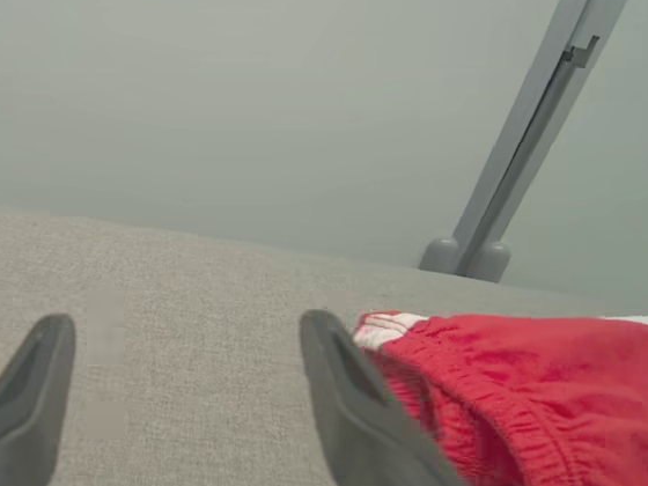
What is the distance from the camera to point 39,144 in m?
0.61

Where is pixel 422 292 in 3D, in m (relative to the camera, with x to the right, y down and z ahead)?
(0.060, 0.032, 0.383)

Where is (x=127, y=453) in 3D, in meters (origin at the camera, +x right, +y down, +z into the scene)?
(-0.072, 0.079, 0.202)

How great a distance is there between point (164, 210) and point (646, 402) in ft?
1.77

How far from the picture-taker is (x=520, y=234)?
79.2 cm

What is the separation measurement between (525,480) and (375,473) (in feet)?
0.44

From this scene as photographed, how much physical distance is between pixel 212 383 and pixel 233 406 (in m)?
0.02

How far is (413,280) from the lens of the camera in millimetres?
399

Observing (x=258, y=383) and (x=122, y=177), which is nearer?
(x=258, y=383)

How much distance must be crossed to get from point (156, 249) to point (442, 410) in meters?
0.20

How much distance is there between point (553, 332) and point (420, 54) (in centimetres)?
43.9

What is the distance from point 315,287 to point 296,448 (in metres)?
0.14

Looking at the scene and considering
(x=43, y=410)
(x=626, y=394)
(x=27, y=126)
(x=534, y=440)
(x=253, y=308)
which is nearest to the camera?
(x=43, y=410)

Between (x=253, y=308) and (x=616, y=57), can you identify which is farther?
(x=616, y=57)

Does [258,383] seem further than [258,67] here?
No

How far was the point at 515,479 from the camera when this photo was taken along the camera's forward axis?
206mm

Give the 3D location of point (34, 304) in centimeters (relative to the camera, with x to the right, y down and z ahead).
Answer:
(-14.2, 3.1, 26.2)

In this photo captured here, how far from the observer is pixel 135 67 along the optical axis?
588 mm

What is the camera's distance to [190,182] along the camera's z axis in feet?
2.19

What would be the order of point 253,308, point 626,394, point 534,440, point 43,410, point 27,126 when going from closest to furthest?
point 43,410, point 534,440, point 626,394, point 253,308, point 27,126

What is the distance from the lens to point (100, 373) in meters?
0.23

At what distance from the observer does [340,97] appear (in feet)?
2.12

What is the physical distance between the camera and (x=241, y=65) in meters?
0.61
